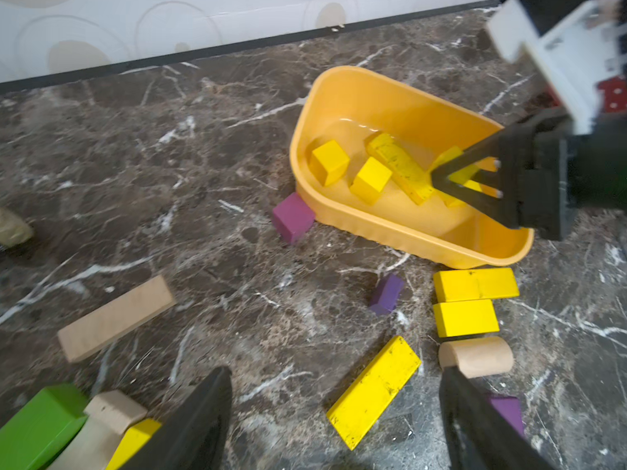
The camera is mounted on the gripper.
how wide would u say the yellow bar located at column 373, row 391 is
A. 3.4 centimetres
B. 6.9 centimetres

A

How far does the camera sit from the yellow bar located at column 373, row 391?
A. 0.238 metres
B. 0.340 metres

A

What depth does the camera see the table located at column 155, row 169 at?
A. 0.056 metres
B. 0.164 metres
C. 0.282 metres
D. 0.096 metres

C

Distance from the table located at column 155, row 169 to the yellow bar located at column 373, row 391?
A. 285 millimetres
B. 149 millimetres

A

